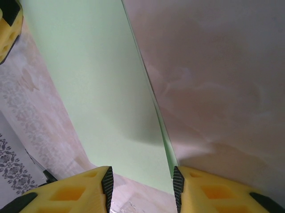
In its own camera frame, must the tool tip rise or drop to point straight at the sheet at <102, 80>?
Up.

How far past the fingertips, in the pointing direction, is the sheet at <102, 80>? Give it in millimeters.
28 mm.

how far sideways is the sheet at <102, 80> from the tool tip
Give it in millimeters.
23 mm left.

